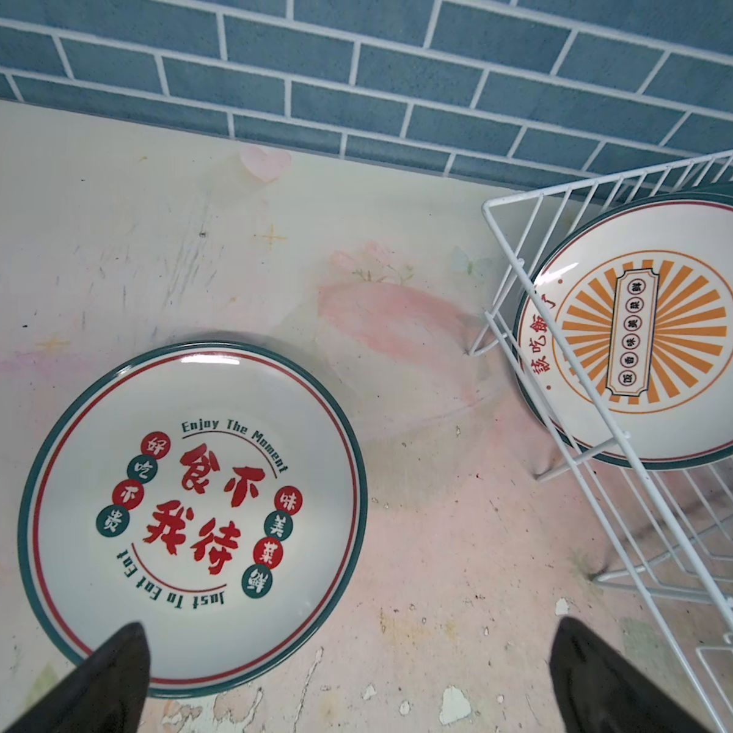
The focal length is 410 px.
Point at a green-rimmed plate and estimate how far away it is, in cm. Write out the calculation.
Position in the image: (190, 525)
Edges: (40, 450), (347, 581)
Apparent span = √((347 − 40)² + (581 − 450)²) = 334 px
Physical span ≈ 20.0 cm
Depth = focal length × physical span ÷ apparent span = 410 × 20.0 ÷ 334 = 24.6 cm
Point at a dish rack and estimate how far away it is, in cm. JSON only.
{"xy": [699, 517], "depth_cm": 33.7}
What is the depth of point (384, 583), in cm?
28.3
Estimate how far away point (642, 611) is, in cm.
30.1
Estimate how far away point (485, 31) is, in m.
0.368
